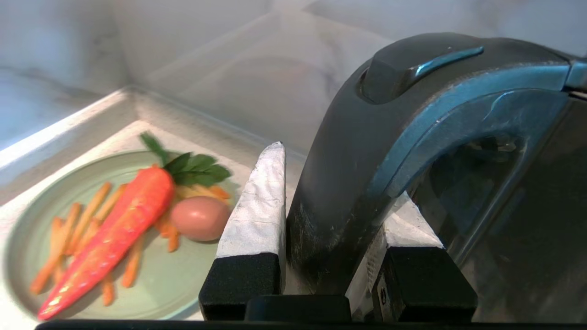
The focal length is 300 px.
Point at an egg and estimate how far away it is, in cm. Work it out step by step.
Pixel: (201, 218)
Opposite edges: (194, 240), (204, 196)
Apparent size = √((204 - 194)² + (240 - 196)²) = 45 px
True size ≈ 4.6 cm
Depth = focal length × true size / apparent size = 300 × 4.6 / 45 = 30.7 cm
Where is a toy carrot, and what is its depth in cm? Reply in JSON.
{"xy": [114, 229], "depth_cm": 26.3}
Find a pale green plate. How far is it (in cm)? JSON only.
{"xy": [183, 284], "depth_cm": 27.4}
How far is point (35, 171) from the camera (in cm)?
32.6
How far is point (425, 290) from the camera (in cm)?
7.2
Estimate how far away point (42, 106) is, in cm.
32.1
